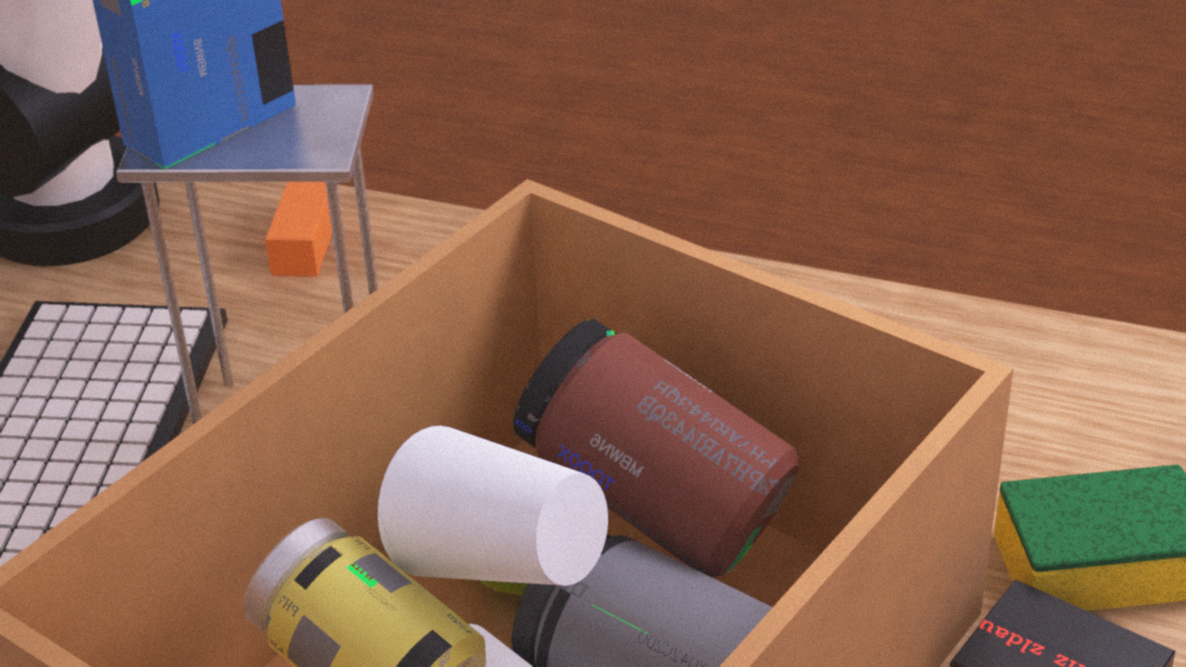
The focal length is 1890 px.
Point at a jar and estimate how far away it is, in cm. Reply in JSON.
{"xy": [352, 607], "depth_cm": 83.7}
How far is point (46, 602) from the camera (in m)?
0.84
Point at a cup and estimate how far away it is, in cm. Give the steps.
Location: (488, 512)
Edge pixels: (379, 498), (607, 512)
Apparent span = √((607 − 379)² + (512 − 498)²) = 228 px
Actual span ≈ 10.4 cm
Depth = focal length × actual span / apparent span = 1890 × 10.4 / 228 = 86.2 cm
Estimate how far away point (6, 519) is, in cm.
107.6
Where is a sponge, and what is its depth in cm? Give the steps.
Location: (1097, 535)
Edge pixels: (1086, 474), (1100, 608)
Apparent span = √((1100 − 1086)² + (608 − 474)²) = 135 px
Actual span ≈ 7.5 cm
Depth = focal length × actual span / apparent span = 1890 × 7.5 / 135 = 105.0 cm
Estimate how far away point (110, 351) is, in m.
1.20
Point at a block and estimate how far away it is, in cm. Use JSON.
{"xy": [299, 231], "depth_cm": 127.1}
